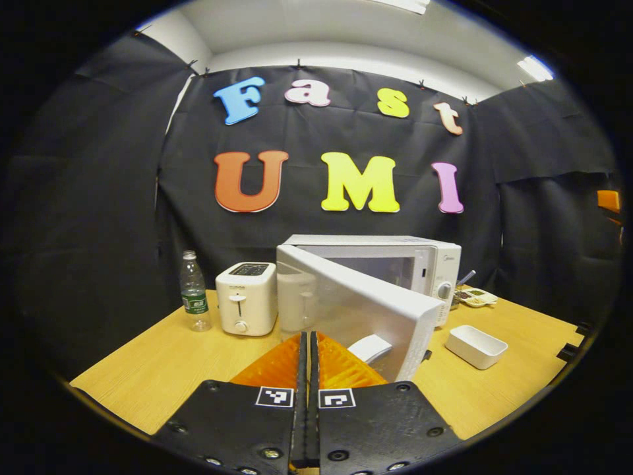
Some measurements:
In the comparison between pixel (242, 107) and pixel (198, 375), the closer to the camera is pixel (198, 375).
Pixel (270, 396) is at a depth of 2.3 in.
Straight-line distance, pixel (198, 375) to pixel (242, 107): 42.4 in.
